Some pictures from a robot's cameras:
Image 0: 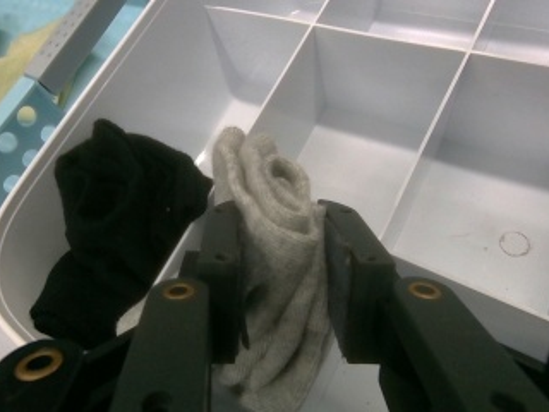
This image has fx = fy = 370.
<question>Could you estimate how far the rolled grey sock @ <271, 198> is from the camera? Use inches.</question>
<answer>3.9</answer>
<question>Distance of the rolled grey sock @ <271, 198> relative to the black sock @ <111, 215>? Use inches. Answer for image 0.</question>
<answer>2.1</answer>
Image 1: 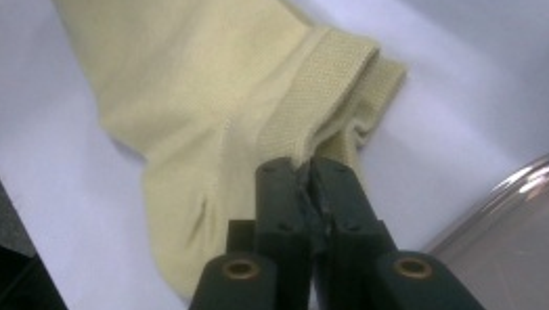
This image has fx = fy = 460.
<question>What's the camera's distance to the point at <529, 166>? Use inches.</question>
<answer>5.2</answer>
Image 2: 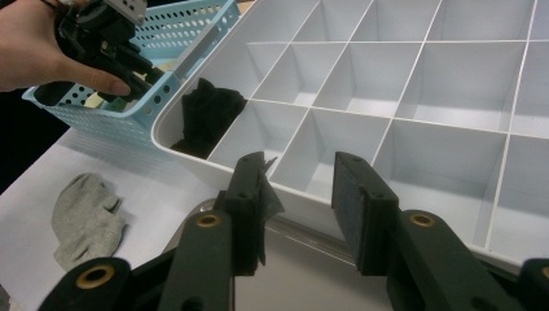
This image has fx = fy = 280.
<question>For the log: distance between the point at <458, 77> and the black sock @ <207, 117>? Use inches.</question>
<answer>7.9</answer>
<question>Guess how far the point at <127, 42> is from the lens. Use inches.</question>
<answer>13.1</answer>
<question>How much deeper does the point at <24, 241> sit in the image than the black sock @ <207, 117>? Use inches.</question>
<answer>4.1</answer>
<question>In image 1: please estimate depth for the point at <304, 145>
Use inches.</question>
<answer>4.7</answer>
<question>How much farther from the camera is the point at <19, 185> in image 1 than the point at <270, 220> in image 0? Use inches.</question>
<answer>4.0</answer>
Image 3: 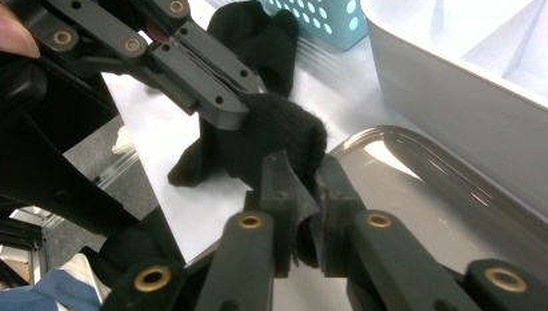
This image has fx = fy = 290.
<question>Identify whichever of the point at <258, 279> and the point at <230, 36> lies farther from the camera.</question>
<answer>point at <230, 36></answer>
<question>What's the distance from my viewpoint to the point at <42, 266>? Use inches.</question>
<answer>47.5</answer>
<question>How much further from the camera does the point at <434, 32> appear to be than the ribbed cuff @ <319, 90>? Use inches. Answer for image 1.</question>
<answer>1.2</answer>
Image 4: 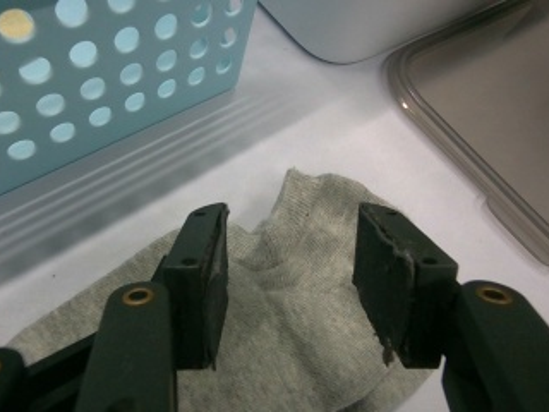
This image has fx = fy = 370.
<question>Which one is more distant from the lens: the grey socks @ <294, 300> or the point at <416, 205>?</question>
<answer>point at <416, 205></answer>
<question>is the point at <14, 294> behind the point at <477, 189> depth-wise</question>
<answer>No</answer>
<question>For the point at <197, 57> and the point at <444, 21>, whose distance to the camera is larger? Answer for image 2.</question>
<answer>point at <197, 57></answer>
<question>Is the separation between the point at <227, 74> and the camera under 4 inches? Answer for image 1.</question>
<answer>No</answer>
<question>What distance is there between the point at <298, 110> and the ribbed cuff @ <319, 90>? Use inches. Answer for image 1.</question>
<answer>0.3</answer>
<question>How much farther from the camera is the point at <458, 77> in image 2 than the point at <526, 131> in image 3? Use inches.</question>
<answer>4.4</answer>
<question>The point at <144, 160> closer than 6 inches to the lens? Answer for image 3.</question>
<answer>No</answer>
